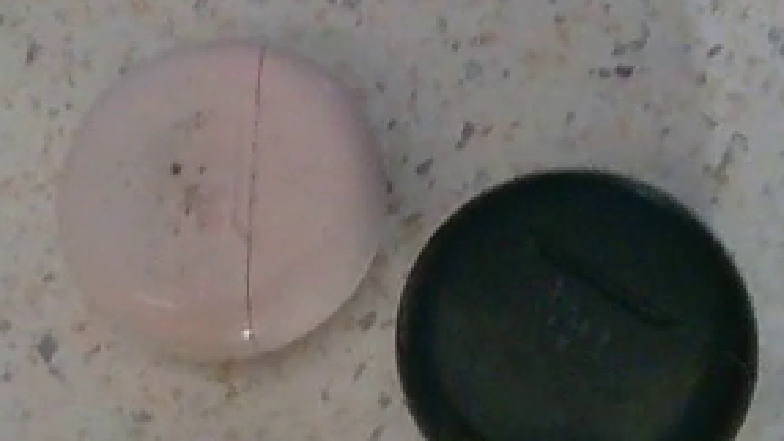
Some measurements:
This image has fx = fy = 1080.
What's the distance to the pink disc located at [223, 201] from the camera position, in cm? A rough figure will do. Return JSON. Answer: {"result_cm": 15}
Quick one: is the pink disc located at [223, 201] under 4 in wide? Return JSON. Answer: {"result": true}
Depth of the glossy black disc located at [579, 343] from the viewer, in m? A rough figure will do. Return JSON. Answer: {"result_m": 0.14}
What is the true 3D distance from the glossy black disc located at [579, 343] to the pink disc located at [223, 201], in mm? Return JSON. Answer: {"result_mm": 54}
